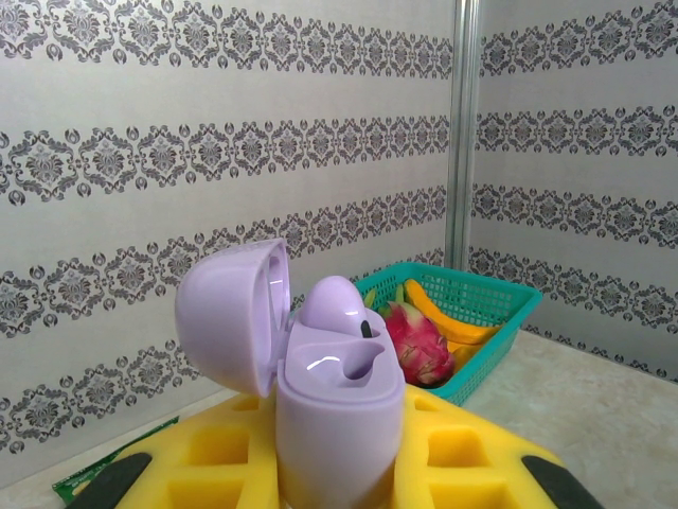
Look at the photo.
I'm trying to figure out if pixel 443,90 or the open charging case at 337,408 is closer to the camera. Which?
The open charging case at 337,408
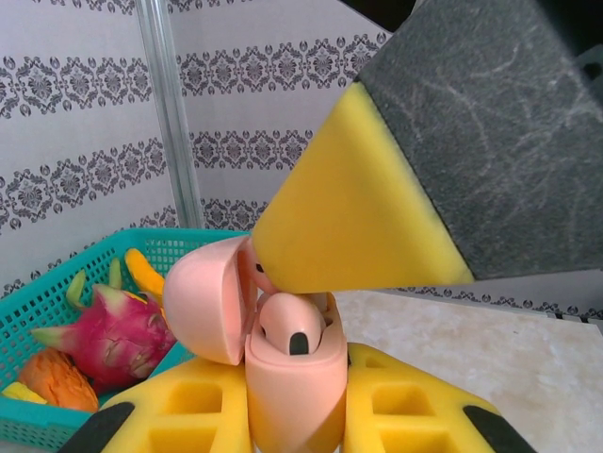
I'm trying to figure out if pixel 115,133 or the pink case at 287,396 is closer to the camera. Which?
The pink case at 287,396
